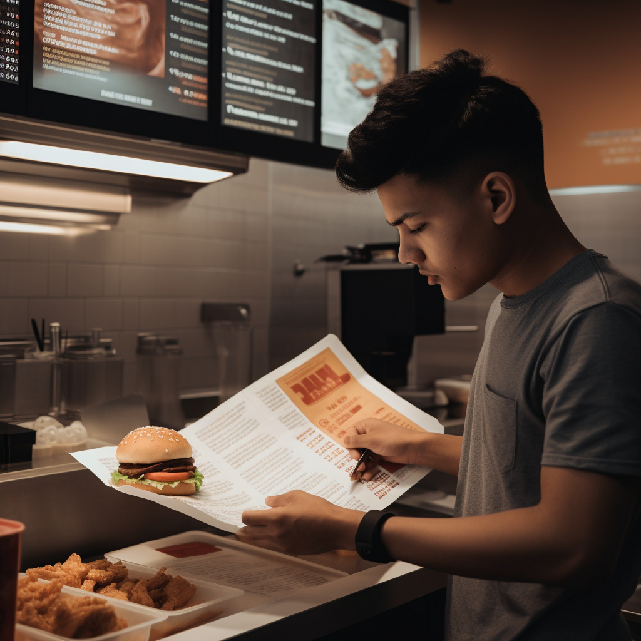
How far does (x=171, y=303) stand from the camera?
262 centimetres

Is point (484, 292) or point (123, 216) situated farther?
point (484, 292)

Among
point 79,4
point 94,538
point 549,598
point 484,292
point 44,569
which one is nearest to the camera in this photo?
point 549,598

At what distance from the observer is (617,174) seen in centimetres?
280

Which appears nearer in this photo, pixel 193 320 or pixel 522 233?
pixel 522 233

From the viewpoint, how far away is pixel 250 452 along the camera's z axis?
4.17ft

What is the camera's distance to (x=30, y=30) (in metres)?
1.60

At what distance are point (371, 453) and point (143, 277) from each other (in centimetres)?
154

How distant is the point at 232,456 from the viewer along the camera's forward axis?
1.27 meters

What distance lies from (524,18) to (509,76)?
25 cm

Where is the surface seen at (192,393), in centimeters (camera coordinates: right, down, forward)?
(-52, 30, 269)

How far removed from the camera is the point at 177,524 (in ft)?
4.80

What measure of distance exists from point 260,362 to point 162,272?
2.06 feet

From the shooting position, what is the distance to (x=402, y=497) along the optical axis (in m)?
1.84

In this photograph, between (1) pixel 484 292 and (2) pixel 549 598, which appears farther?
(1) pixel 484 292

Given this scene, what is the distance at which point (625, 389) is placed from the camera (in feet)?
2.51

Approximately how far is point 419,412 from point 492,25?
2268mm

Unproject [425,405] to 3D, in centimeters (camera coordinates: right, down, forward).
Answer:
(40, 32, 250)

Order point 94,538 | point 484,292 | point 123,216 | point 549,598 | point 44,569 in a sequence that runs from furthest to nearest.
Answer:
point 484,292 → point 123,216 → point 94,538 → point 44,569 → point 549,598

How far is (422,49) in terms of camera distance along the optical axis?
3141mm

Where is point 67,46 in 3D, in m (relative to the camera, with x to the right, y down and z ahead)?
(-0.64, -0.69, 1.67)

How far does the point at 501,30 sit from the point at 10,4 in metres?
2.13

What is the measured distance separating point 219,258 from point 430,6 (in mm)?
1561
